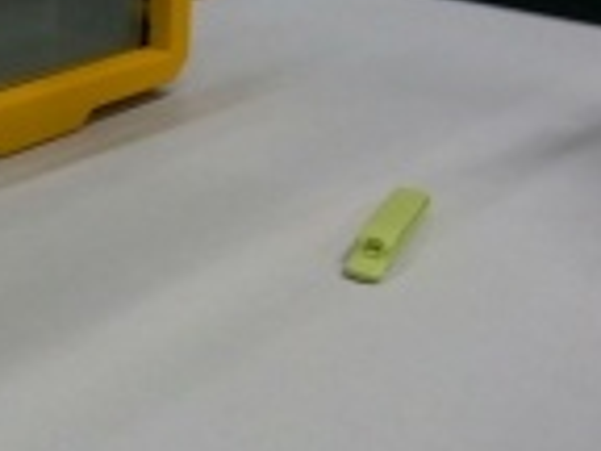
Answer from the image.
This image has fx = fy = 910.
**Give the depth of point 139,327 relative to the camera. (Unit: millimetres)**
The depth is 279mm.

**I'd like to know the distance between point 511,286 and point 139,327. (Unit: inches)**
Roughly 5in in a straight line.

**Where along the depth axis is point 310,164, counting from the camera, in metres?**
The depth is 0.40m.

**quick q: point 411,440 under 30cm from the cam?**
Yes.

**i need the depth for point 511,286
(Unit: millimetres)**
326mm from the camera.

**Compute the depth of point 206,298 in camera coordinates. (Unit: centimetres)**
It's roughly 30cm from the lens.

